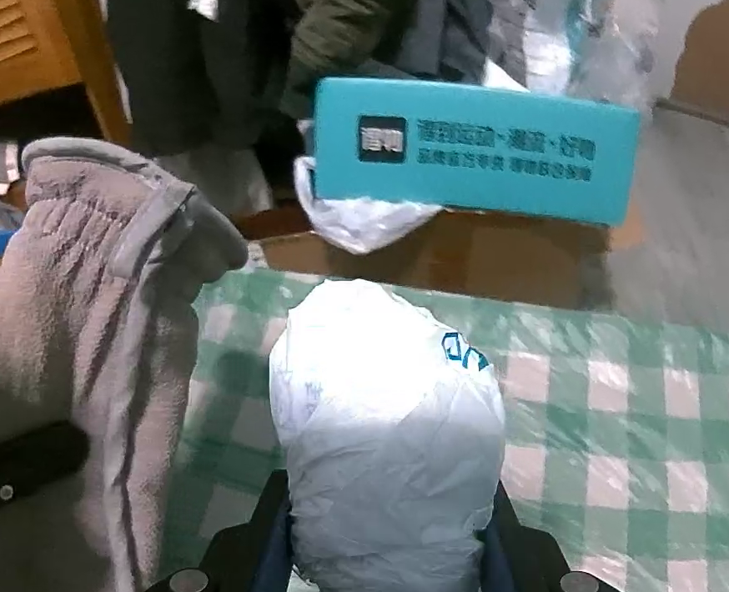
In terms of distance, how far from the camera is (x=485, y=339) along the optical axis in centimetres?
36.1

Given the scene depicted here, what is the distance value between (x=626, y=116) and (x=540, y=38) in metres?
0.124

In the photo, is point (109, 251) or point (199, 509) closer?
point (109, 251)

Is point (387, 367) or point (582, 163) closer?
point (387, 367)

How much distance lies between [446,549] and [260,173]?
35.25 inches

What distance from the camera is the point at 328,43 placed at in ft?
1.587

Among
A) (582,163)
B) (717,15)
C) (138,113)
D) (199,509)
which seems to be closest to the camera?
(199,509)

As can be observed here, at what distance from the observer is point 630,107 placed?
46.6 cm

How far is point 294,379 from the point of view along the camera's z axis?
0.103 m

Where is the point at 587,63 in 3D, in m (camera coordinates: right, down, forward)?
(0.238, -0.262, 0.488)

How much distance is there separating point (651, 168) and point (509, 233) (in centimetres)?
83.9

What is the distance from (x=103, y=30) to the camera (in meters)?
0.697

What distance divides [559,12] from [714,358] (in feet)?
1.249

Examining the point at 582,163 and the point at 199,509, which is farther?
the point at 582,163

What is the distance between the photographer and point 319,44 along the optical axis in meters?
0.483

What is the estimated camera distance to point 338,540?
0.089 m

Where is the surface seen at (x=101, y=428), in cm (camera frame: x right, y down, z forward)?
(-8.8, 4.2, 15.1)

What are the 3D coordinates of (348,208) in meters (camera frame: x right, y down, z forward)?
(-0.018, -0.097, 0.566)

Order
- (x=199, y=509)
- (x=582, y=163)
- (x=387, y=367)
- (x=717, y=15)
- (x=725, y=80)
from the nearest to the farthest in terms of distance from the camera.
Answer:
(x=387, y=367)
(x=199, y=509)
(x=582, y=163)
(x=717, y=15)
(x=725, y=80)

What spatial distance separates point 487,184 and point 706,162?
1064 mm

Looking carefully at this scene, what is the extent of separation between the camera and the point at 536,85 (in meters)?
0.506

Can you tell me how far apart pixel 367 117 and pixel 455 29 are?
0.453ft

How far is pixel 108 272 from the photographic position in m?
0.148
